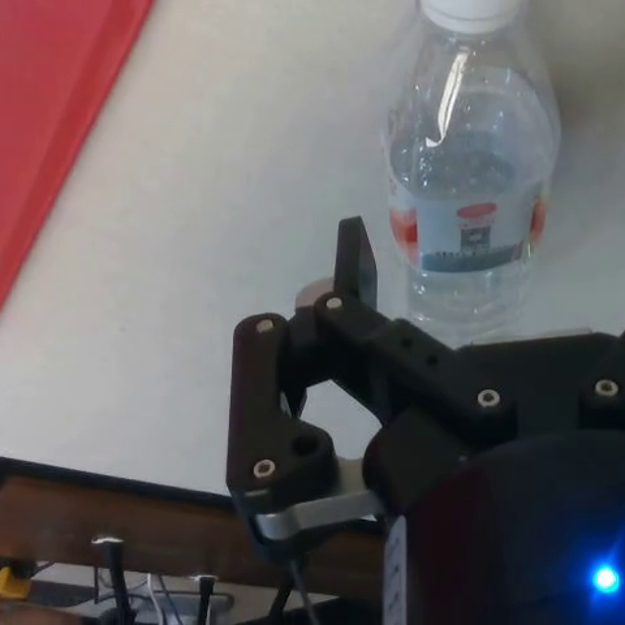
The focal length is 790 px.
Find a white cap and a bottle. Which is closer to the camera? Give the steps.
White cap: pixel (481, 22), depth ≈ 22.7 cm
Bottle: pixel (472, 133), depth ≈ 25.5 cm
Compare the depths: 22.7 < 25.5
Closer to the camera: white cap
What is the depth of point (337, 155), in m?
0.344
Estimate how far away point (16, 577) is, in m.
1.256
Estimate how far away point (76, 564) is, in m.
1.209
